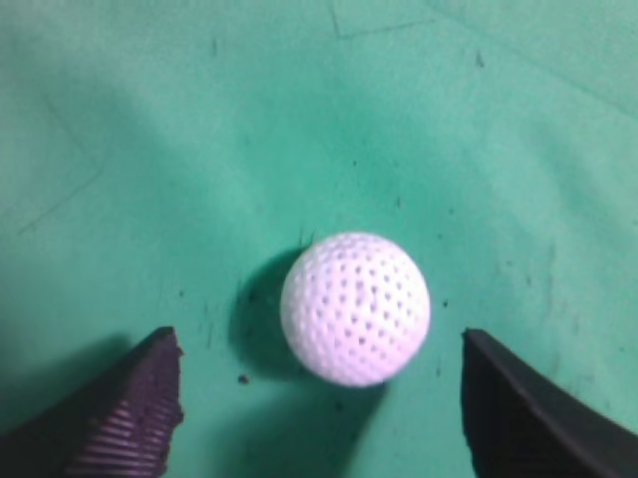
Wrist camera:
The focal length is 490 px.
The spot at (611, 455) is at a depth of 6.8 cm.
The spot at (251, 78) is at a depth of 15.5 cm.
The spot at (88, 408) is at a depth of 7.9 cm.
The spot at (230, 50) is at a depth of 15.5 cm.
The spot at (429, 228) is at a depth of 15.8 cm.
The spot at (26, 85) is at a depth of 15.4 cm.
